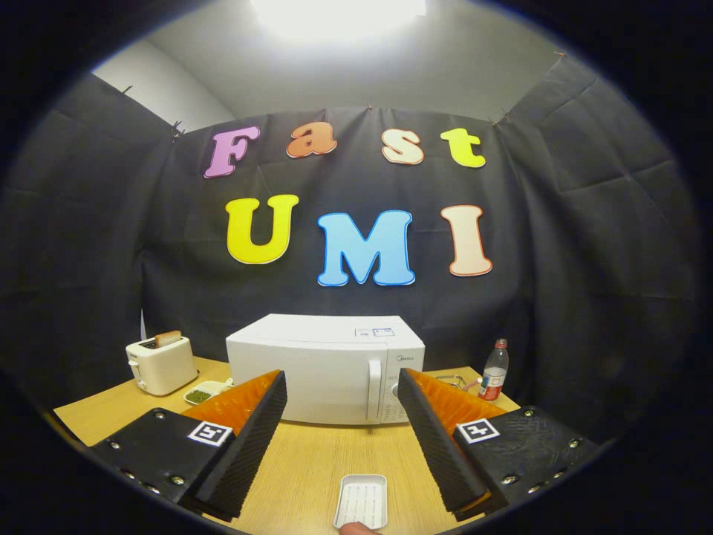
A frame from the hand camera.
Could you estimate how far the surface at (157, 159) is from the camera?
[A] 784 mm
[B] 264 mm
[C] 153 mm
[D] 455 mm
[A]
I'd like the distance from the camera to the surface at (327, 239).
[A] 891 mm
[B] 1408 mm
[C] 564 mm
[A]
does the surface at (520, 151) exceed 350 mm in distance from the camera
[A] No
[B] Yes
[B]
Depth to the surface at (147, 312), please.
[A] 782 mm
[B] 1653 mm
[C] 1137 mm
[A]
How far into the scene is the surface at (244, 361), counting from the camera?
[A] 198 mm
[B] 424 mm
[B]
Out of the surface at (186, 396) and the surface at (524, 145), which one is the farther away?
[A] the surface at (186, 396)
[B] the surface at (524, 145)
[B]
